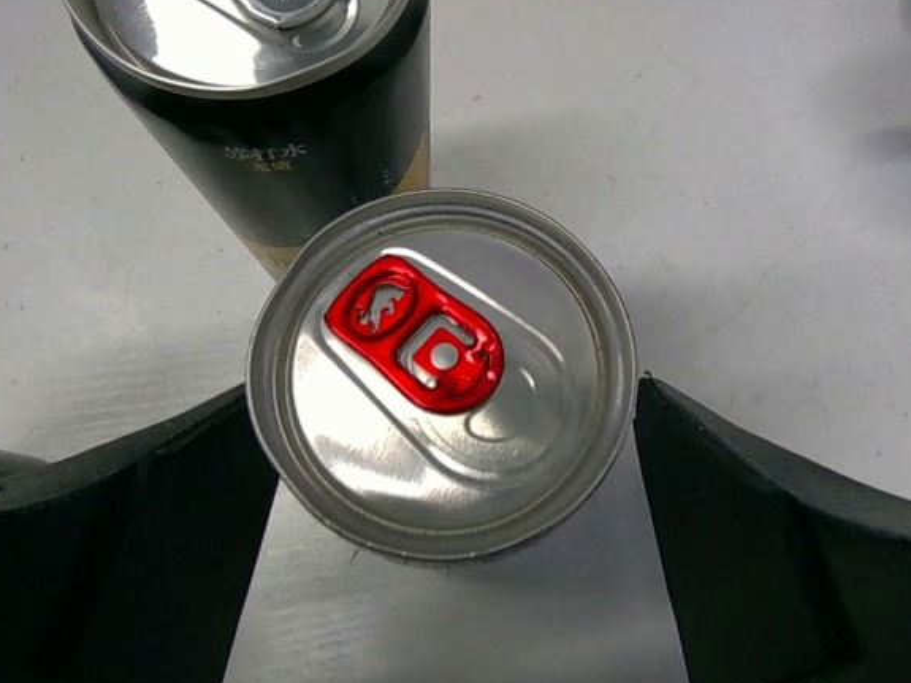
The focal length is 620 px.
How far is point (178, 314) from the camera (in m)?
0.222
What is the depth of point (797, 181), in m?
0.255
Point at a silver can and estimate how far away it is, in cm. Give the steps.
Location: (442, 370)
Opposite edges: (309, 509), (577, 241)
Apparent span = √((577 - 309)² + (509 - 241)²) = 379 px
Physical span ≈ 6.3 cm
Depth = focal length · physical span / apparent span = 620 · 6.3 / 379 = 10.3 cm
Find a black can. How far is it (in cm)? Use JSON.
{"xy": [265, 49], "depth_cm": 8.9}
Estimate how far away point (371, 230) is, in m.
0.112
